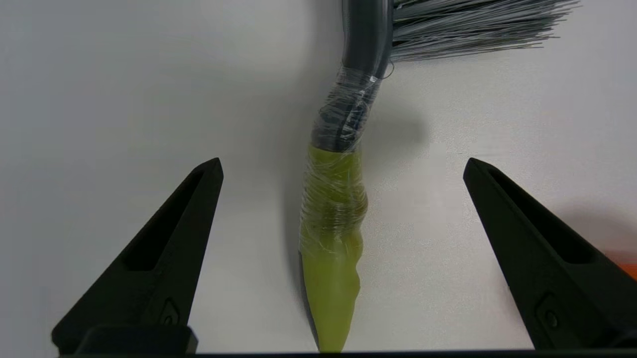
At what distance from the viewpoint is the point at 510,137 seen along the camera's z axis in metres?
0.152

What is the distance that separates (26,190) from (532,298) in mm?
222

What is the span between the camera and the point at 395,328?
182mm

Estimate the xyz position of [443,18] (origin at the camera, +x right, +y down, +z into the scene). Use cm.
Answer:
(4.4, -6.0, 11.7)

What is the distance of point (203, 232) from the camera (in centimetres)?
10.1

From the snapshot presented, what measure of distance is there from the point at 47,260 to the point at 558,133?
271 mm

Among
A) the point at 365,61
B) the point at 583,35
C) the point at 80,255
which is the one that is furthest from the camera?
the point at 80,255

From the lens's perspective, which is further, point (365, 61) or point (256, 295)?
point (256, 295)

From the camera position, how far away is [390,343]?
18.5 centimetres

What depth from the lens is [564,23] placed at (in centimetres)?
13.8

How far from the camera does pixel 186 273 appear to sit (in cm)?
8.6

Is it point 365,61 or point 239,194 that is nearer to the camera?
point 365,61

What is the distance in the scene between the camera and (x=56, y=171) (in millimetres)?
159

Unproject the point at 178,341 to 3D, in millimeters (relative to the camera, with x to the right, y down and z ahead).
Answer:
(-26, 29, 57)

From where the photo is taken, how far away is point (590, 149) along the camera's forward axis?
0.153 metres

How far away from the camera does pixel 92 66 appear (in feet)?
0.476

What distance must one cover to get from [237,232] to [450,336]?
13.4cm

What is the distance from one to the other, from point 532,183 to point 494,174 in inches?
2.76

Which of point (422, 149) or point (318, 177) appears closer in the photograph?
point (318, 177)

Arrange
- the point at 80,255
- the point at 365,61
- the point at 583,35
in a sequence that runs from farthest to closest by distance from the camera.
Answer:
the point at 80,255 > the point at 583,35 > the point at 365,61

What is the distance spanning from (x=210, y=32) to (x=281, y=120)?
4.9cm

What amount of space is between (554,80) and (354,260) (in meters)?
0.122

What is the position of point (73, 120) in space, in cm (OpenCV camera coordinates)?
(-11.9, -3.0, 15.2)
